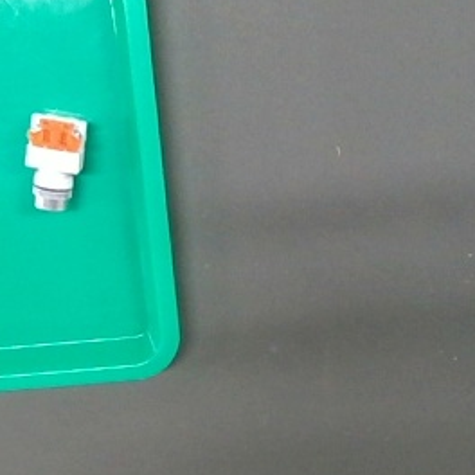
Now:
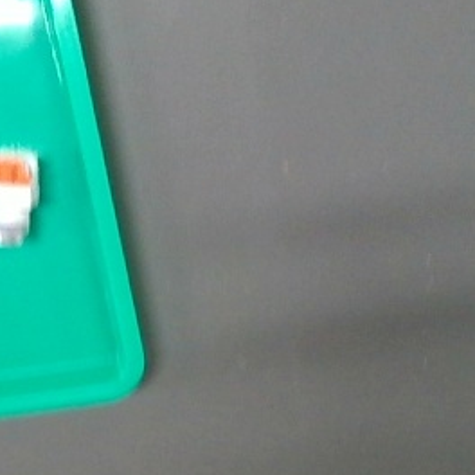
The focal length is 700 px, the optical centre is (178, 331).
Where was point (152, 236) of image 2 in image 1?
[195, 212]
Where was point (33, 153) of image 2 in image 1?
[83, 119]
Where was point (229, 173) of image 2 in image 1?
[280, 153]
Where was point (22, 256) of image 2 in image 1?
[60, 223]
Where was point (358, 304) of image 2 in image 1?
[397, 295]
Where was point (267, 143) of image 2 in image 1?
[322, 124]
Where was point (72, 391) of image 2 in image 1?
[102, 366]
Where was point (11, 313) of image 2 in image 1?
[42, 283]
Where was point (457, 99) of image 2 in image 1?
out of view
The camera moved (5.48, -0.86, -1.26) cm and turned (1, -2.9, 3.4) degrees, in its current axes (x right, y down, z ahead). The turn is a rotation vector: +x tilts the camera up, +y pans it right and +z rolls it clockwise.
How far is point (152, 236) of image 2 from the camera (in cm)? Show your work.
In image 1: (195, 212)
Lens distortion: small
Without the rotation = (195, 212) rotated by (-1, 2.9, -3.4) degrees = (224, 222)
Disparity in x = 224 - 152 = 72 px
Pixels from centre = 224 - 178 = 46 px
Depth = (focal length · move right - pixels from centre · move ahead) / disparity = (700 · 5.48 - 46 · (-1.26)) / 72 = (3836 - (-57.96)) / 72 = 3893.96 / 72 = 54.1 cm
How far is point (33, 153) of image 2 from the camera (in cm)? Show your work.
In image 1: (83, 119)
Lens distortion: small
Without the rotation = (83, 119) rotated by (-1, 2.9, -3.4) degrees = (107, 138)
Disparity in x = 107 - 33 = 74 px
Pixels from centre = 107 - 178 = -71 px
Depth = (focal length · move right - pixels from centre · move ahead) / disparity = (700 · 5.48 - (-71) · (-1.26)) / 74 = (3836 - 89.46) / 74 = 3746.54 / 74 = 50.6 cm
